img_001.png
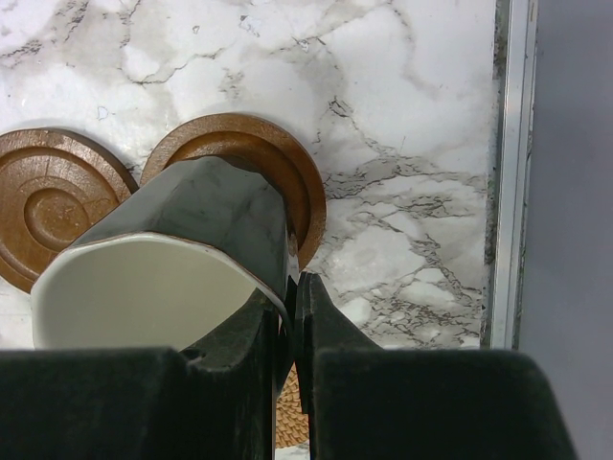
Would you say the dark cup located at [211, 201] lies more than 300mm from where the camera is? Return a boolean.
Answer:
false
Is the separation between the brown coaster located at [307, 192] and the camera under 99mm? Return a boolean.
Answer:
false
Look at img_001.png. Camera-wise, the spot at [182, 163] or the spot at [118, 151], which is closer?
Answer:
The nearer to the camera, of the spot at [182, 163] and the spot at [118, 151], is the spot at [182, 163].
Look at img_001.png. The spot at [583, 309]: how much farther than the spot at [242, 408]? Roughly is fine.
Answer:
Relative to the camera, the spot at [583, 309] is deeper than the spot at [242, 408] by 176mm.
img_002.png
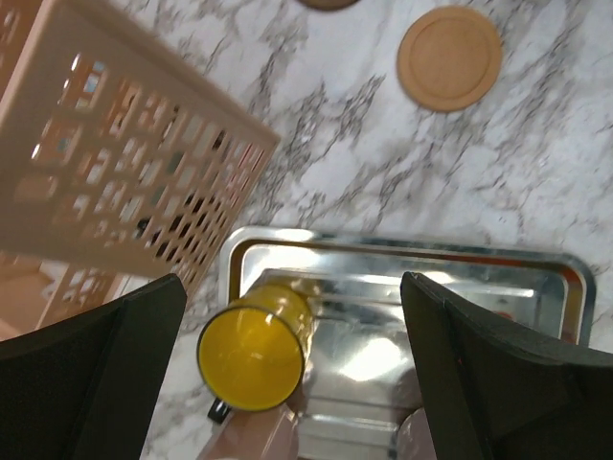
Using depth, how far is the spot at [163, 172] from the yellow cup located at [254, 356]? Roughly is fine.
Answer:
Measured point to point, the spot at [163, 172] and the yellow cup located at [254, 356] are 180mm apart.
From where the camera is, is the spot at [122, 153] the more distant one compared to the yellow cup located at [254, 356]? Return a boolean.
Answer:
false
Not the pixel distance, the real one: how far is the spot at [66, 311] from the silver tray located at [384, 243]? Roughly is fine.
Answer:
The real-world distance between the spot at [66, 311] and the silver tray located at [384, 243] is approximately 301mm.
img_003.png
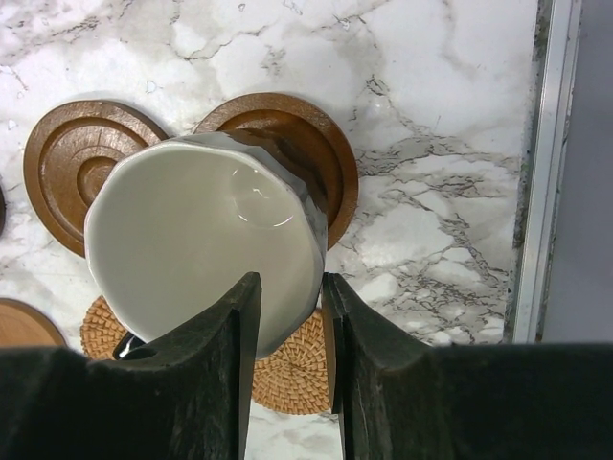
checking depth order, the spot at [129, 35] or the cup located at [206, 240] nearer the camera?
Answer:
Checking the spot at [129, 35] against the cup located at [206, 240], the one with less depth is the cup located at [206, 240].
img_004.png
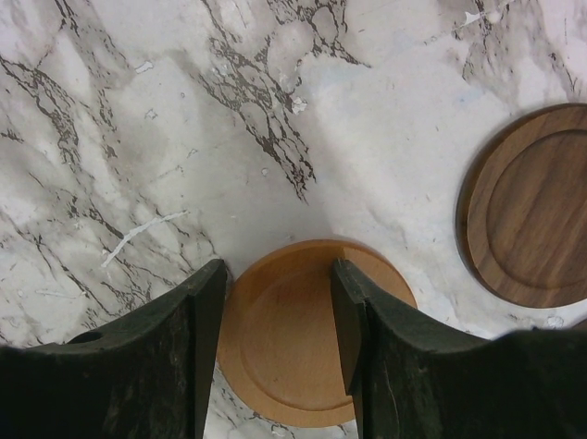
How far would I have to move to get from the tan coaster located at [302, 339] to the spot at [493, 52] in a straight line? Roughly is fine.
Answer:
The direct distance between the tan coaster located at [302, 339] and the spot at [493, 52] works out to 142mm.
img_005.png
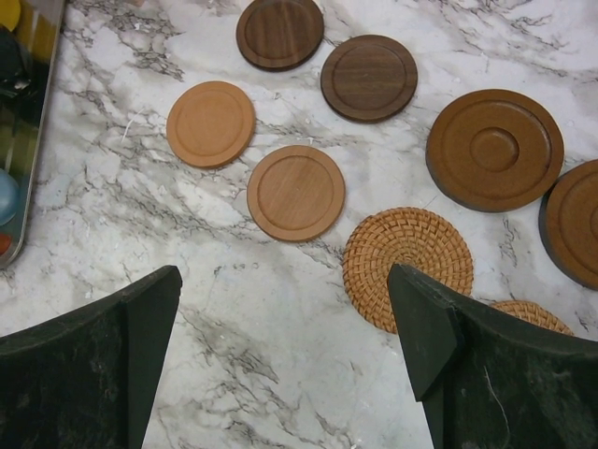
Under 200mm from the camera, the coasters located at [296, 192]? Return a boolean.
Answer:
false
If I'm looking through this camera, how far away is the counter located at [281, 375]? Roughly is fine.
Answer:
The counter located at [281, 375] sits 313mm from the camera.
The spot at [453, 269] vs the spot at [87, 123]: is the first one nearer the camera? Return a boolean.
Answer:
true
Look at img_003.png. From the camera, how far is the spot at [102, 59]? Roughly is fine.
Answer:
The spot at [102, 59] appears at a camera distance of 228mm.
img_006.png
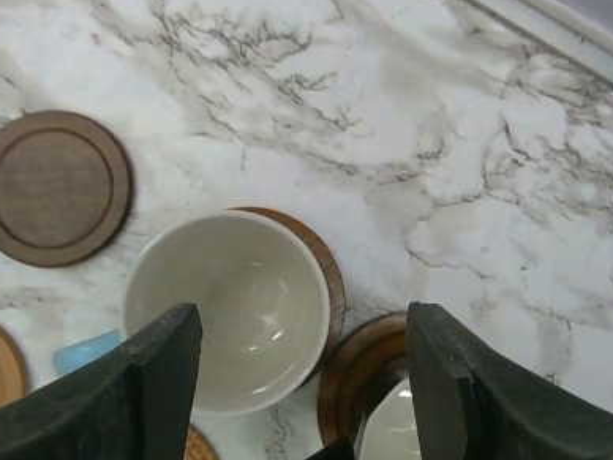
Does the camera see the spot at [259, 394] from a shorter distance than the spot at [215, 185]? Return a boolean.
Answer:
true
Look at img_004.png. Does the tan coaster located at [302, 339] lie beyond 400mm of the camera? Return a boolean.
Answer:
false
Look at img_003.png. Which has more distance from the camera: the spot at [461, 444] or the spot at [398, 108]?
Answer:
Between the spot at [398, 108] and the spot at [461, 444], the more distant from the lens is the spot at [398, 108].
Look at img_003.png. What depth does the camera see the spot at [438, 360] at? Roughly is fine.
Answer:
From the lens, the spot at [438, 360] is about 35mm away.
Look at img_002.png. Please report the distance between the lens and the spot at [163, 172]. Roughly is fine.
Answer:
The spot at [163, 172] sits 196mm from the camera.
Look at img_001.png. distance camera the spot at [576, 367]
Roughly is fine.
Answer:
Along the camera's viewing axis, the spot at [576, 367] is 243mm out.
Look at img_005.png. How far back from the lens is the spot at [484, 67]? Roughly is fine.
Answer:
The spot at [484, 67] has a depth from the camera of 336mm.
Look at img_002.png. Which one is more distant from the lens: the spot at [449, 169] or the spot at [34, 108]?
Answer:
Of the two, the spot at [449, 169] and the spot at [34, 108], the farther is the spot at [449, 169].
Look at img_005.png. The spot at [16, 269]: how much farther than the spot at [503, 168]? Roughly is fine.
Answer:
Relative to the spot at [503, 168], the spot at [16, 269] is further back by 55mm.
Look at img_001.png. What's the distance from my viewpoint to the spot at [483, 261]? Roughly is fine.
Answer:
The camera is separated from the spot at [483, 261] by 237mm.
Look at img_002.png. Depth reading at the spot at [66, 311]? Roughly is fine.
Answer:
Measured from the camera, the spot at [66, 311] is 343mm away.
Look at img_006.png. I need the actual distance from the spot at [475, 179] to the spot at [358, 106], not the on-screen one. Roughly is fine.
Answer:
distance from the spot at [475, 179] to the spot at [358, 106] is roughly 84mm
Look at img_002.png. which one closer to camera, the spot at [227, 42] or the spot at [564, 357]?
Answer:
Looking at the spot at [227, 42] and the spot at [564, 357], what sits nearer the lens is the spot at [564, 357].
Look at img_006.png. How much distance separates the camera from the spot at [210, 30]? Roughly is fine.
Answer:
The spot at [210, 30] is at a depth of 376mm.
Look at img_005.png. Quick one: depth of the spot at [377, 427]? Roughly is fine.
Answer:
The depth of the spot at [377, 427] is 295mm.
